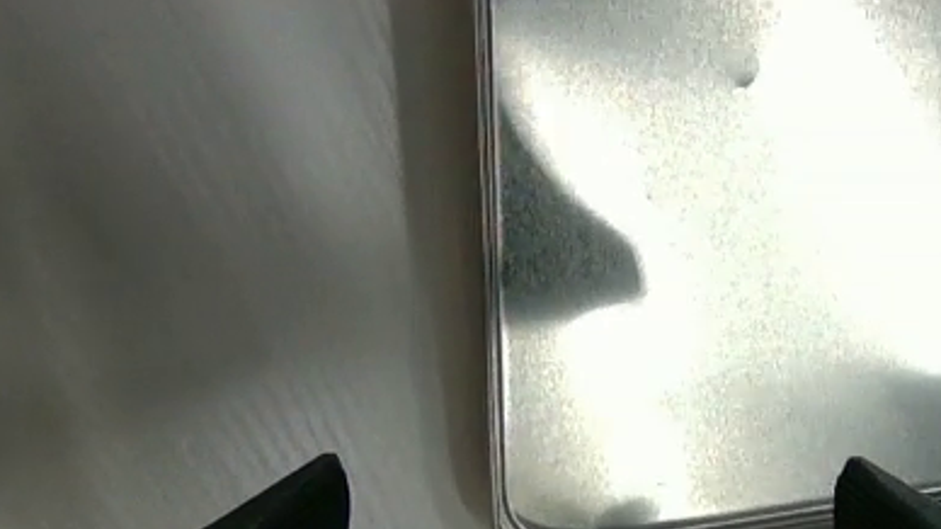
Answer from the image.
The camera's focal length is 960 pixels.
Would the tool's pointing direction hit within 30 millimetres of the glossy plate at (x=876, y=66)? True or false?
false
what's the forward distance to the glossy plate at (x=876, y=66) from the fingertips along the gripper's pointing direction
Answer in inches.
3.9
